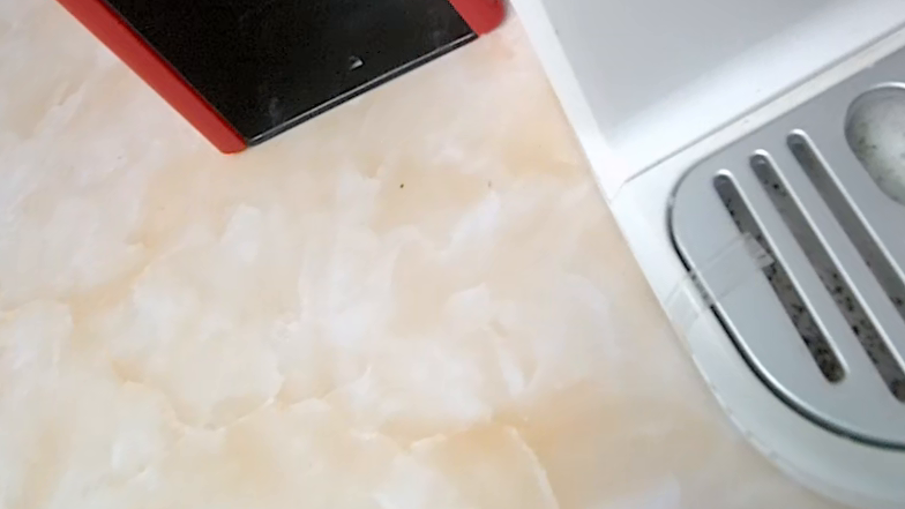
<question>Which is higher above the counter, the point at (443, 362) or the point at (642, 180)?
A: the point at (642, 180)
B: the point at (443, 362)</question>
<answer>A</answer>
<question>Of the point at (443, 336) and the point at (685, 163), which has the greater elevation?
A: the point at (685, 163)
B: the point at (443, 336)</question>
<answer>A</answer>
